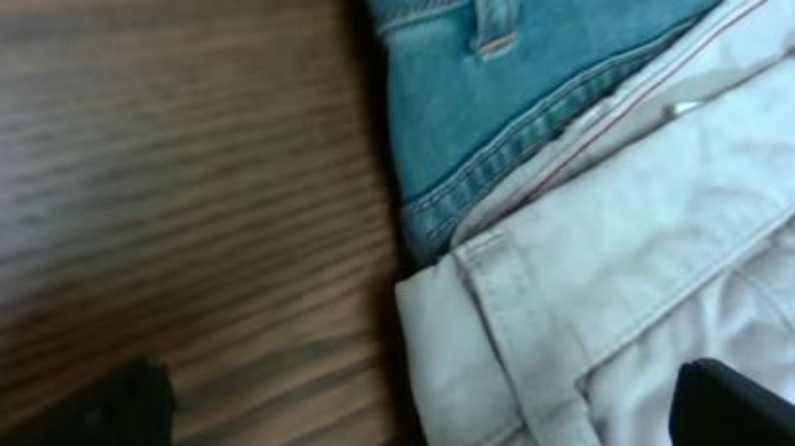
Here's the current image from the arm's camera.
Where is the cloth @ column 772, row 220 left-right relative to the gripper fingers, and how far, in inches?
right 3.6 inches
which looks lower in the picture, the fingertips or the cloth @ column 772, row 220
the fingertips
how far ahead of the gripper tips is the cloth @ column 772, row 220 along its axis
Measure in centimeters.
7.2 centimeters
